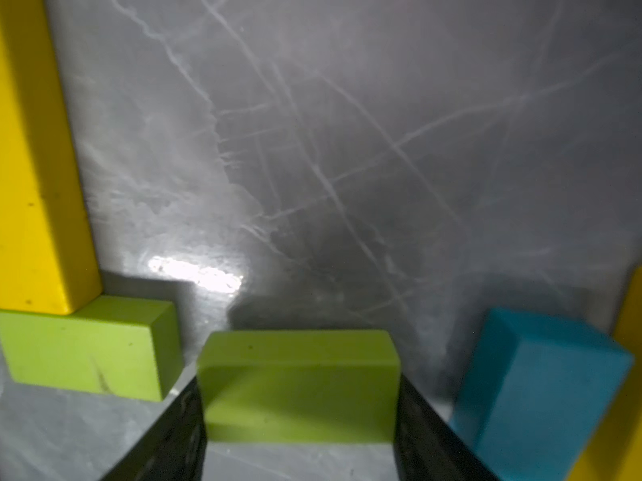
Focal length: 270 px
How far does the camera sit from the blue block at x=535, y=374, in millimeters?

75 mm

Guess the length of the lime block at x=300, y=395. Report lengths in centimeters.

6.0 cm

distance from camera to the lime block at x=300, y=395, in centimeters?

8.1 cm

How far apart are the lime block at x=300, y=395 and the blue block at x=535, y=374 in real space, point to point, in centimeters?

6.6 cm

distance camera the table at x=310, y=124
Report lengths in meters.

0.077 m

